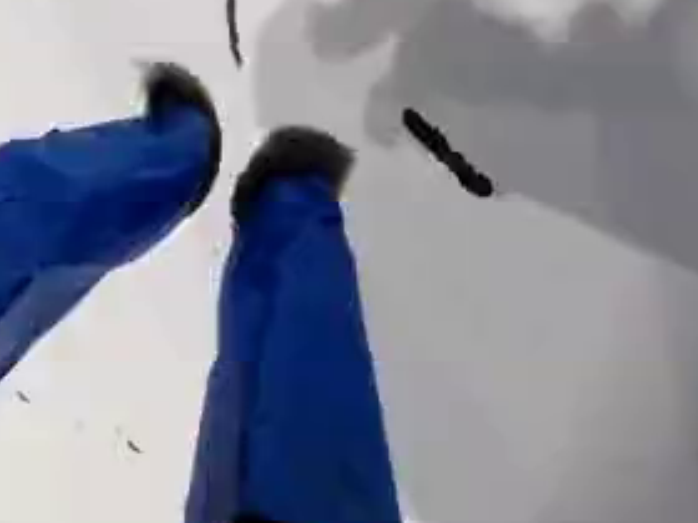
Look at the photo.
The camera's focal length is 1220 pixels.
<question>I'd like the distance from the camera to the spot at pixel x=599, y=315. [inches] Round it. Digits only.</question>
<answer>6</answer>
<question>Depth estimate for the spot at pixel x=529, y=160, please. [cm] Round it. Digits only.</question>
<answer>15</answer>
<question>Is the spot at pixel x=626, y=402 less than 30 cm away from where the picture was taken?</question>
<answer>yes</answer>
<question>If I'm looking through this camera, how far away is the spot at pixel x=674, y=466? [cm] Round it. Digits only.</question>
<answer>15</answer>
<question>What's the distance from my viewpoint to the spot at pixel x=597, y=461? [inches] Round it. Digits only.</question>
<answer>6</answer>
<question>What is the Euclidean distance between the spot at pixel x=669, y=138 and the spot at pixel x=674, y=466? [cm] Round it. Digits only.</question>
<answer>4</answer>
